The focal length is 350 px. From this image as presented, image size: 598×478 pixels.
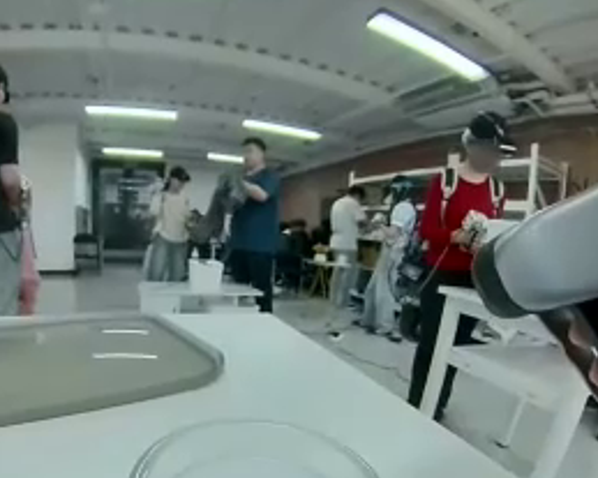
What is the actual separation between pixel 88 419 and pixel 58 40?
13.895 feet

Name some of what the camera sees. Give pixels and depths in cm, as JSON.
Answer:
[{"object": "tray", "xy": [10, 377], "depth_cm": 22.2}]

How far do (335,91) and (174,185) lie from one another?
2286mm

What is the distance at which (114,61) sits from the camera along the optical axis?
12.686 ft

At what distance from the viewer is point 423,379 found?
66.26 inches

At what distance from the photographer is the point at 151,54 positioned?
3.492 metres

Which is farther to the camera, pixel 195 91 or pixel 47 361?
pixel 195 91

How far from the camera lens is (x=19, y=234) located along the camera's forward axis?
4.738 feet

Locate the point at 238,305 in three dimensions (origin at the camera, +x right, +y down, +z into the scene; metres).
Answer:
(-0.504, 0.557, 2.885)

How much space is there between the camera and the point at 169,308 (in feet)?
8.443

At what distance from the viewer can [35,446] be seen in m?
0.150

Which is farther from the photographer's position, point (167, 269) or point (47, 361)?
point (167, 269)

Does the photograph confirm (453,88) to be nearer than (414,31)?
No

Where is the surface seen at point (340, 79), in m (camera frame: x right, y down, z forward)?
(0.528, -1.966, 4.360)

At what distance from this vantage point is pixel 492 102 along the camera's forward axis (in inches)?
148.56

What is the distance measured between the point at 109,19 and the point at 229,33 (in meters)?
1.192

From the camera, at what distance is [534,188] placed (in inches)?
121.06

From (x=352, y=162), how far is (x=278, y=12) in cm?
371.4
